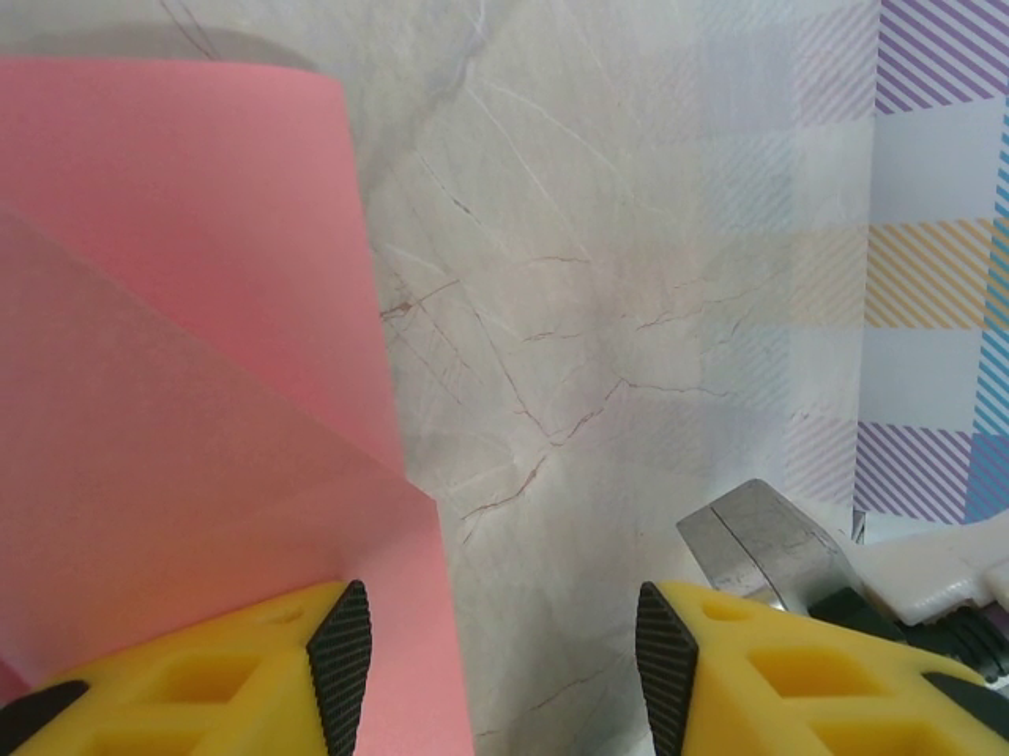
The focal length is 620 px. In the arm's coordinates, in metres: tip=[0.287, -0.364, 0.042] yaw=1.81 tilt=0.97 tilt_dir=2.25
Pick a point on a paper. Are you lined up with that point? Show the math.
Paper: pixel (175, 315)
Where the gripper would land, going straight down: (386, 575)
Error right in the image ≈ -0.034 m
Error up in the image ≈ 0.044 m
Image right, in the arm's axes = (cos(yaw), sin(yaw)) = (cos(1.81), sin(1.81)) = (-0.237, 0.972)
Image up, in the arm's axes = (-sin(yaw), cos(yaw)) = (-0.972, -0.237)
Move = error right × image right + error up × image up = -0.034 × (-0.237, 0.972) + 0.044 × (-0.972, -0.237) = (-0.035, -0.043) m
New position = tip + move = (0.287, -0.364) + (-0.035, -0.043) = (0.252, -0.407) m
Distance to move = √((-0.035)² + (-0.043)²) = 0.055 m
Lined up (within 0.02 m)? 0.055 ≥ 0.02, so no
